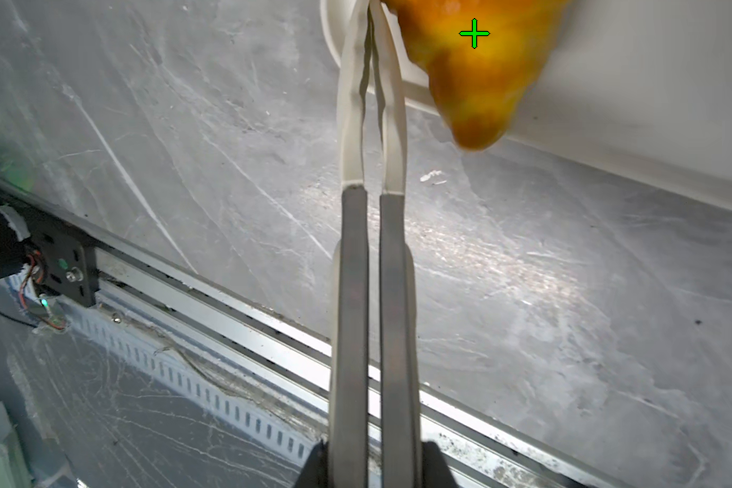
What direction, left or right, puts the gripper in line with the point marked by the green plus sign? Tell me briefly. I'm going with right.
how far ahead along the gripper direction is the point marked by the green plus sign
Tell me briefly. Around 6.1 centimetres to go.
